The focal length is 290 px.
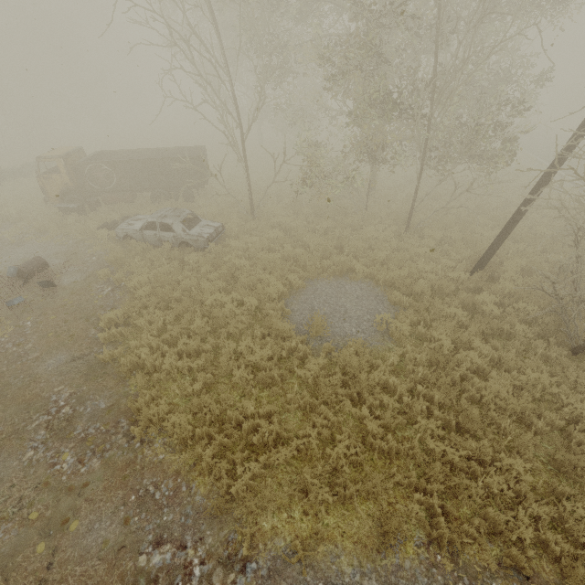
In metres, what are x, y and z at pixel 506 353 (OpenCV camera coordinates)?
(5.34, 1.51, 7.29)

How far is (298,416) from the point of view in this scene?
6.21m

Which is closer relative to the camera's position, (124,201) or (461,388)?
(461,388)

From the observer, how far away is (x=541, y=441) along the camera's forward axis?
5.71 metres

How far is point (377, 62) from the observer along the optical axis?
31.6ft

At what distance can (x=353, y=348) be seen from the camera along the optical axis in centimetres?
745

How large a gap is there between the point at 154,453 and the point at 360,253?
894 cm

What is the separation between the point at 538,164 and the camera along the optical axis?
860 inches

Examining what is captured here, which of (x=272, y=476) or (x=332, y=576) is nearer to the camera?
(x=332, y=576)

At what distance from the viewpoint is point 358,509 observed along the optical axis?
4.59 m

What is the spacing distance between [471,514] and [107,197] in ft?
60.9

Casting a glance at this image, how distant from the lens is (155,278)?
9984 mm

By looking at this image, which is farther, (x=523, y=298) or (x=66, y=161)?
(x=66, y=161)

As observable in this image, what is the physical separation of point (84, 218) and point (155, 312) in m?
9.81

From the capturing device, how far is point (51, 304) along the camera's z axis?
9414 mm

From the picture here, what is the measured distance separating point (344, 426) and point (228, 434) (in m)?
2.33

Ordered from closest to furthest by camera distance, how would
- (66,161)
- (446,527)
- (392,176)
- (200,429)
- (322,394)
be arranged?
1. (446,527)
2. (200,429)
3. (322,394)
4. (66,161)
5. (392,176)

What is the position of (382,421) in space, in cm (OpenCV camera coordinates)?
(176, 253, 573)

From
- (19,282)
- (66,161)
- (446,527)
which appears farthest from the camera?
(66,161)

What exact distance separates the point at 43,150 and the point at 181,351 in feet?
105

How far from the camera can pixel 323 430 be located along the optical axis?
569cm

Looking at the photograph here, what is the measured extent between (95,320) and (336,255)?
8455 mm
